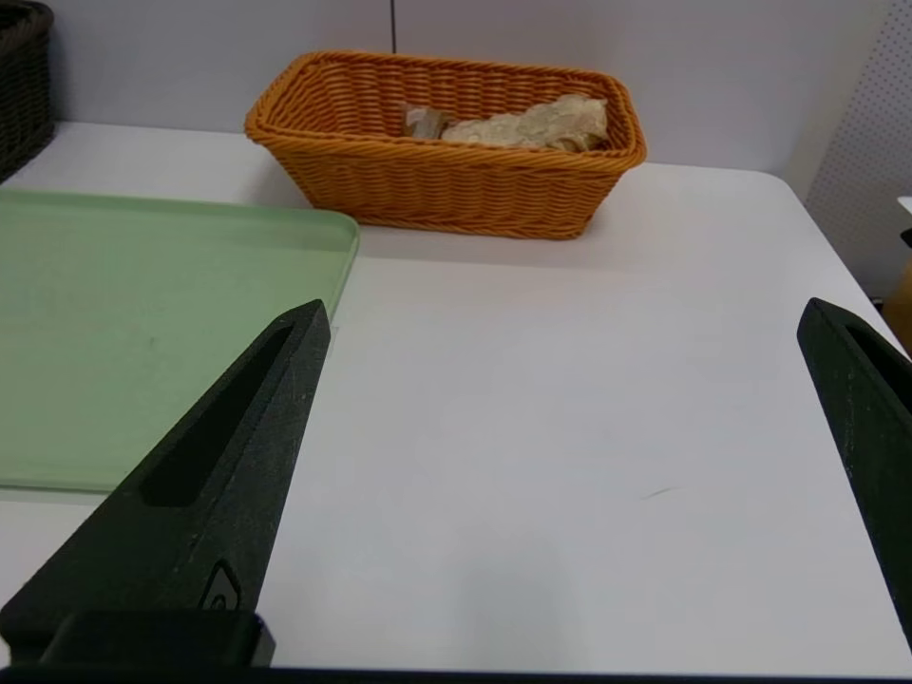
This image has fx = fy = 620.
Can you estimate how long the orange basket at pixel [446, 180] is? It comes to about 27.7 cm.
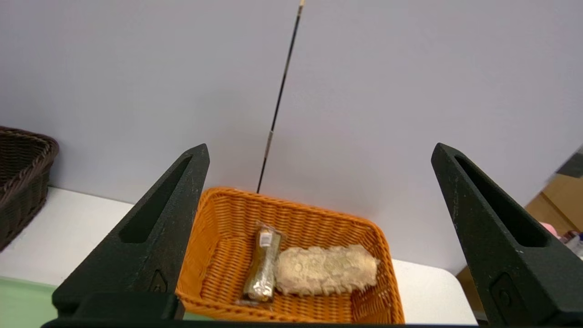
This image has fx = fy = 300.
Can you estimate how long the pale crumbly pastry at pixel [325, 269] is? It comes to about 14.4 cm.
